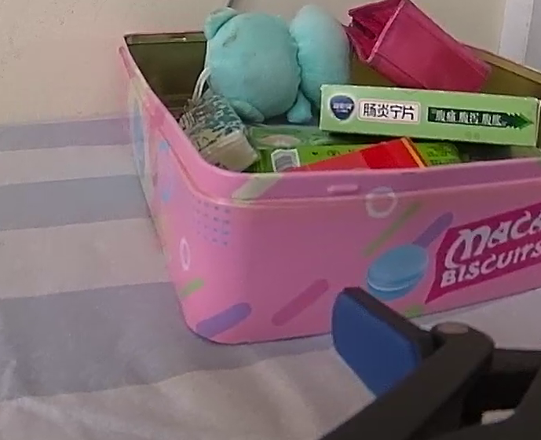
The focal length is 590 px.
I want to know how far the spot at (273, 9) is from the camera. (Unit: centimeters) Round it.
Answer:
49 cm
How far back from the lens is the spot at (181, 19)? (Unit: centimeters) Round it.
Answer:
46 cm
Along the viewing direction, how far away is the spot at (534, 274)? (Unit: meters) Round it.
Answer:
0.27 m
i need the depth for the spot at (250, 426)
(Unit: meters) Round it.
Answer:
0.19 m
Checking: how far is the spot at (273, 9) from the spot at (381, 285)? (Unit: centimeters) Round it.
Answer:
34 cm
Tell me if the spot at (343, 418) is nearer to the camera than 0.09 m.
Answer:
No
